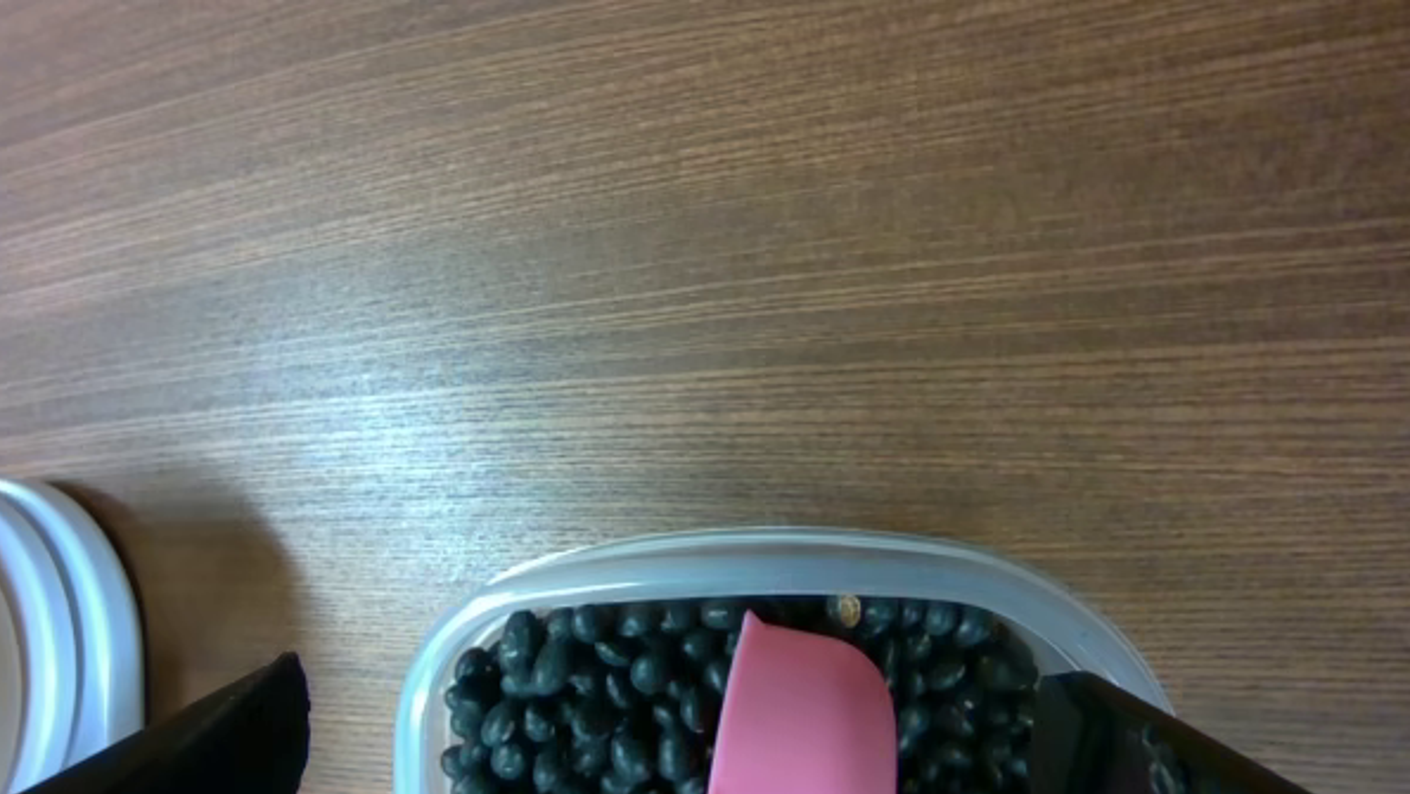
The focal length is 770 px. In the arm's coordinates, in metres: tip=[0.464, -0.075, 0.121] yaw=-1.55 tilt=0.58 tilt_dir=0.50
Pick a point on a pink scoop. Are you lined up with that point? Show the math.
Pink scoop: pixel (802, 766)
Where the gripper would land: (779, 618)
Error right in the image ≈ 0.008 m
Error up in the image ≈ -0.023 m
Image right, in the arm's axes = (cos(yaw), sin(yaw)) = (cos(-1.55), sin(-1.55)) = (0.021, -1.000)
Image up, in the arm's axes = (-sin(yaw), cos(yaw)) = (1.000, 0.021)
Move = error right · image right + error up · image up = 0.008 · (0.021, -1.000) + (-0.023) · (1.000, 0.021) = (-0.023, -0.008) m
Goal = tip + move = (0.464, -0.075) + (-0.023, -0.008) = (0.441, -0.083) m
Length of the move = √((-0.023)² + (-0.008)²) = 0.024 m
Lined up (within 0.02 m)? 0.024 ≥ 0.02, so no
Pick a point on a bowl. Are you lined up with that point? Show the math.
Bowl: pixel (754, 560)
Where the gripper would land: (779, 618)
Error right in the image ≈ -0.003 m
Error up in the image ≈ 0.013 m
Image right, in the arm's axes = (cos(yaw), sin(yaw)) = (cos(-1.55), sin(-1.55)) = (0.021, -1.000)
Image up, in the arm's axes = (-sin(yaw), cos(yaw)) = (1.000, 0.021)
Move = error right · image right + error up · image up = -0.003 · (0.021, -1.000) + 0.013 · (1.000, 0.021) = (0.013, 0.003) m
Goal = tip + move = (0.464, -0.075) + (0.013, 0.003) = (0.477, -0.072) m
Length of the move = √(0.013² + 0.003²) = 0.013 m
Lined up (within 0.02 m)? 0.013 < 0.02, so yes
